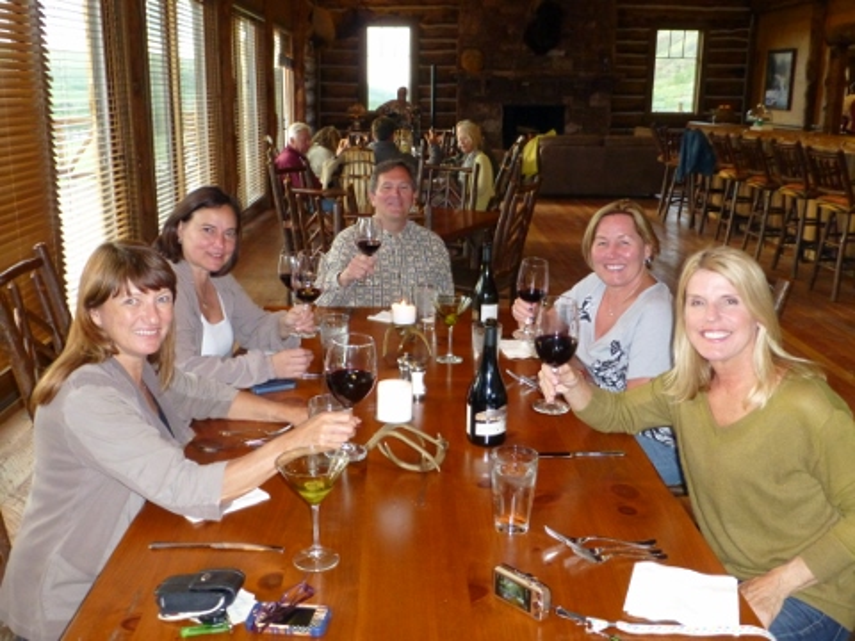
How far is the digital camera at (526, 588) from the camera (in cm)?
135.2
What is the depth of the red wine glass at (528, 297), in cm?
264.6
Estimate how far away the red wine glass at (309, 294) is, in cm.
239.0
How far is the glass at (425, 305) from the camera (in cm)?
285.1
